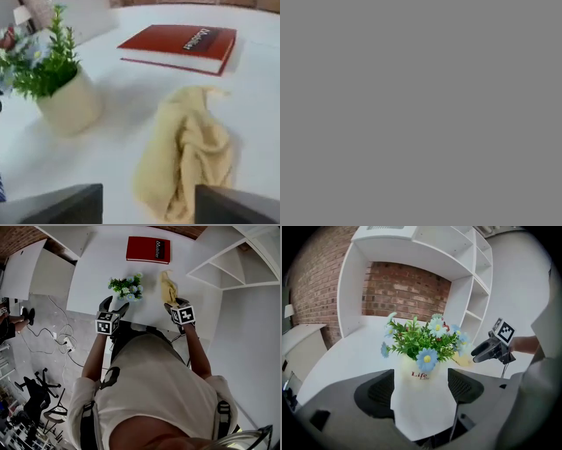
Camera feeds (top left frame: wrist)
- the point at [125, 70] observed depth: 35.6 centimetres
- the point at [114, 206] observed depth: 16.0 centimetres
- the point at [168, 76] observed depth: 30.2 centimetres
